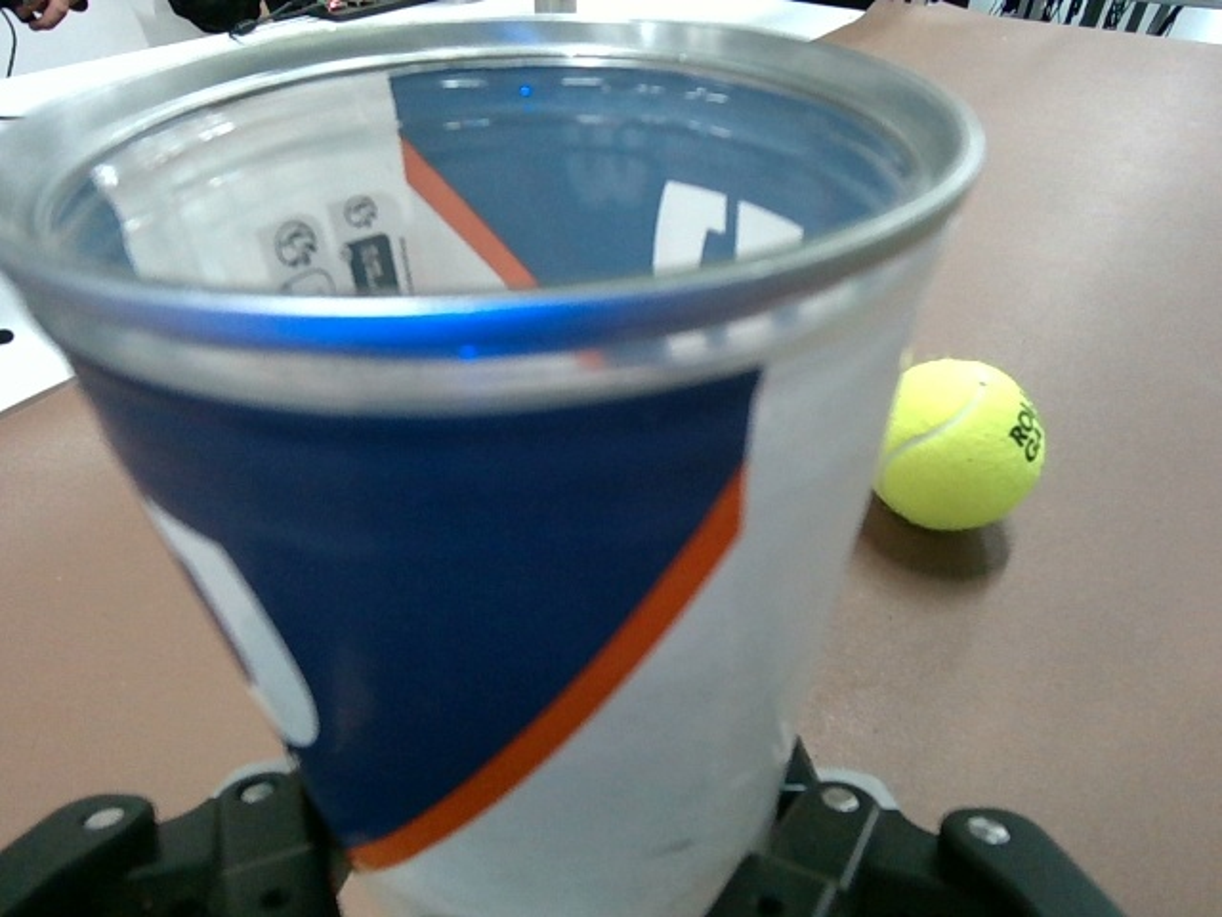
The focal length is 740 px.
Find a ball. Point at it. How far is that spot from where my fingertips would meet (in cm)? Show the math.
Where the fingertips would meet: at (570, 746), depth: about 16.4 cm
Ball: at (965, 444), depth: about 27.5 cm
Forward = object depth - fingertip depth = 27.5 - 16.4 = 11.1 cm
Right of the fingertips: about 14.0 cm
Down from the fingertips: about -7.1 cm
Straight-line distance = sqrt(forward^2 + right^2 + down^2) = sqrt(11.1^2 + 14.0^2 + (-7.1)^2) = 19.2 cm
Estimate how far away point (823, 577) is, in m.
0.22
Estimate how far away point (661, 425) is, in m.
0.07
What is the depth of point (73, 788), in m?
0.23
